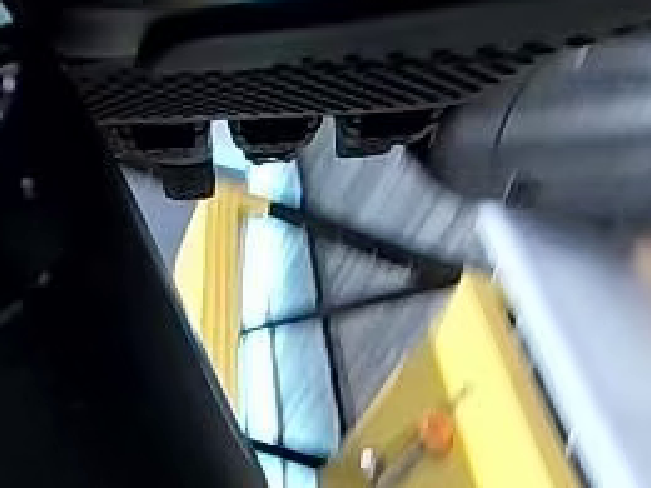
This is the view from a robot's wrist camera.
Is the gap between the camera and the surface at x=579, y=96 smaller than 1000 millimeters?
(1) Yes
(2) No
(1) Yes
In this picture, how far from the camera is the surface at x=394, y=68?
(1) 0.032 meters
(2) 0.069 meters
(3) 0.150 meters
(2) 0.069 meters
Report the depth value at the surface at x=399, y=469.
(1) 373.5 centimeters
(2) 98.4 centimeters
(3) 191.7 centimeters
(2) 98.4 centimeters
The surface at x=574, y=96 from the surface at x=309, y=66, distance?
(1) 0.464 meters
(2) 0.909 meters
(1) 0.464 meters
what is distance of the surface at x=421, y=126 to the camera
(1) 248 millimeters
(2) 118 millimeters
(2) 118 millimeters
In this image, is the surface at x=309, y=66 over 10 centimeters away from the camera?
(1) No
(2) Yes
(1) No
